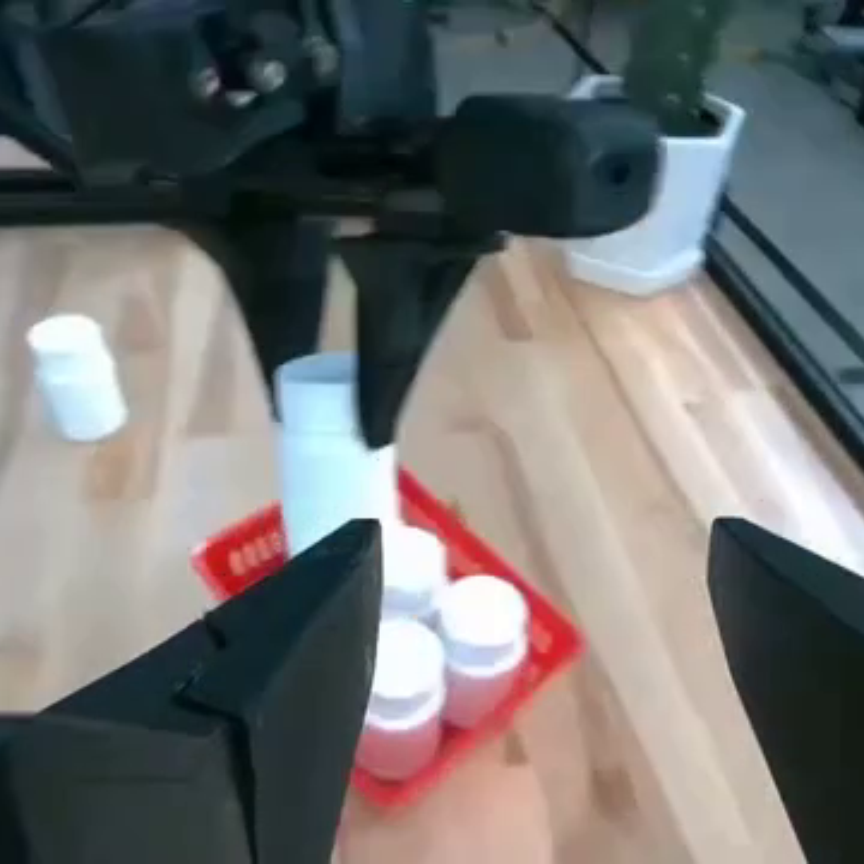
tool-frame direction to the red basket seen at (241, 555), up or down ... down
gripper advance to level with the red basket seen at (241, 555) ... 23.3 cm
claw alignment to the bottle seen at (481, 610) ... 1.5 cm left, 13.3 cm down
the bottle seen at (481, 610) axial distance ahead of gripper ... 18.7 cm
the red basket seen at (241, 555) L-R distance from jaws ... 13.0 cm left
